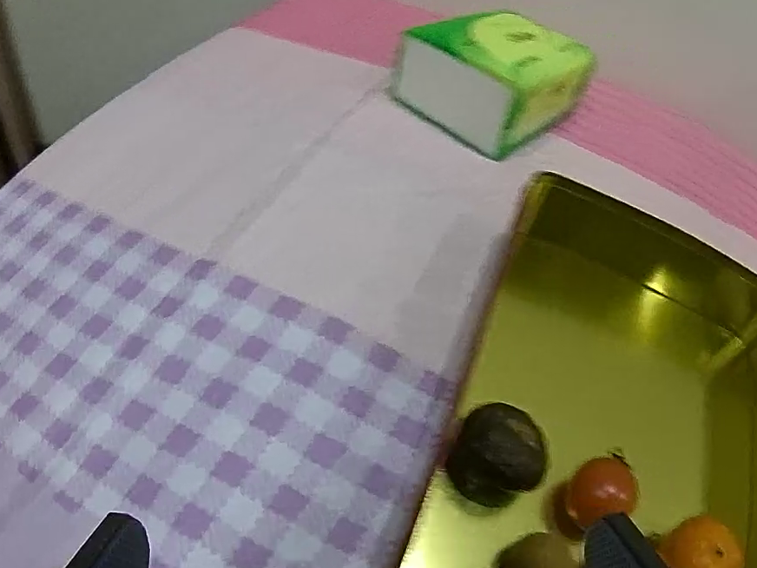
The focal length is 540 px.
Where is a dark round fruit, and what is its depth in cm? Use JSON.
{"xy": [497, 452], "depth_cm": 19.1}
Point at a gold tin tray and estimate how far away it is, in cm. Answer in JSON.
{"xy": [675, 312], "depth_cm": 27.7}
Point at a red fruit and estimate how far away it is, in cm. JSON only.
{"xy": [603, 492], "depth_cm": 19.1}
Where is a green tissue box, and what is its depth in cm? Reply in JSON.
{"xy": [493, 69], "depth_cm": 28.8}
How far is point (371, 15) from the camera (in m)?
0.441
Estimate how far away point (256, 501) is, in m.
0.199
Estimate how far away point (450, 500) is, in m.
0.208
